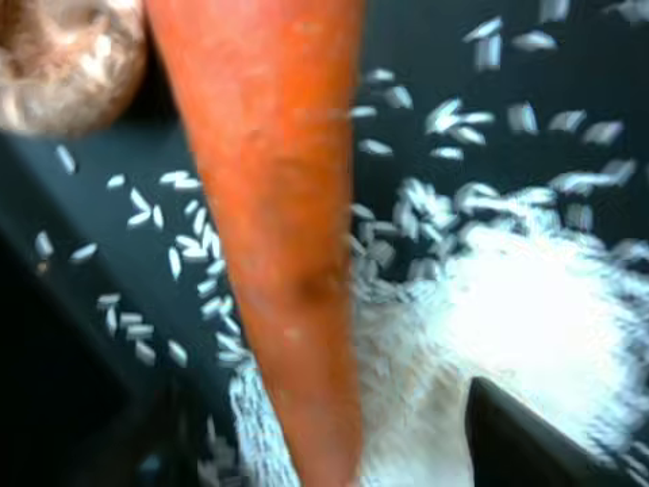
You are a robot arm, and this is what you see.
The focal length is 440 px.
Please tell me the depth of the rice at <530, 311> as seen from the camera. 0.121 m
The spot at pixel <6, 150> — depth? 0.104 m
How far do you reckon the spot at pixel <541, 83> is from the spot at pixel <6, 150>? 0.130 m
